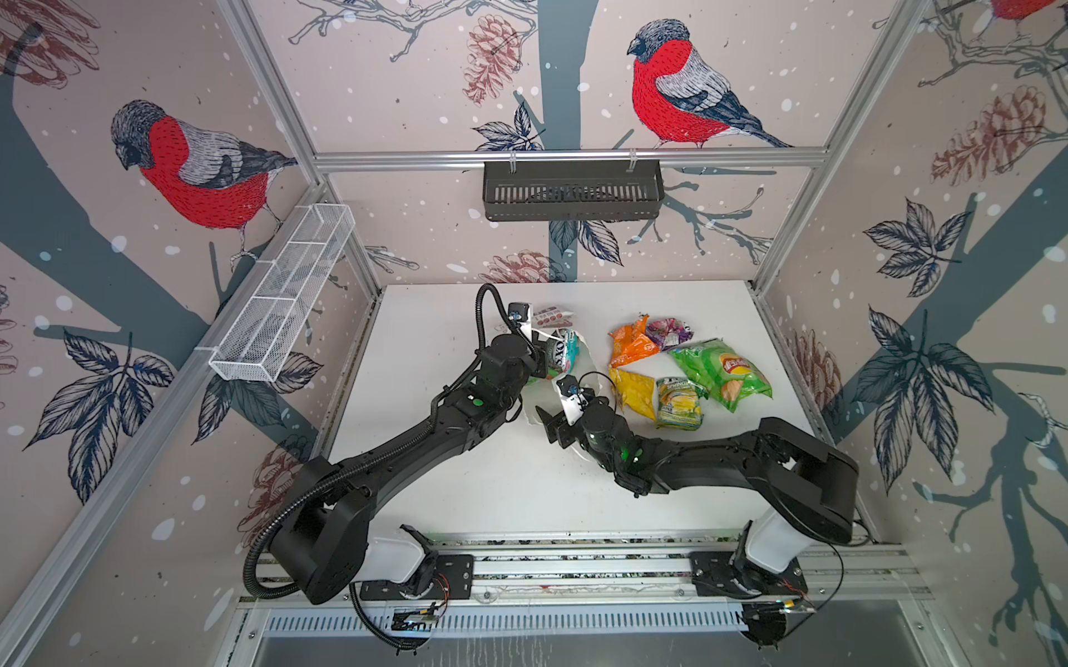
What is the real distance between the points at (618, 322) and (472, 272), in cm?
46.6
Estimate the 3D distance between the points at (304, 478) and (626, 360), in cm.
74.6
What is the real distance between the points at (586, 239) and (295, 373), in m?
0.80
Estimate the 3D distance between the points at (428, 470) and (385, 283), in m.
0.86
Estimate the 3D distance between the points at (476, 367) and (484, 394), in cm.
4.6
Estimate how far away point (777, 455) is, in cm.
51.2
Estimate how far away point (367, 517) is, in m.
0.42
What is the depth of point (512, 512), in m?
0.83
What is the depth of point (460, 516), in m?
0.84
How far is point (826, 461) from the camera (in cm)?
47.7
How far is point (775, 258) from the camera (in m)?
1.17
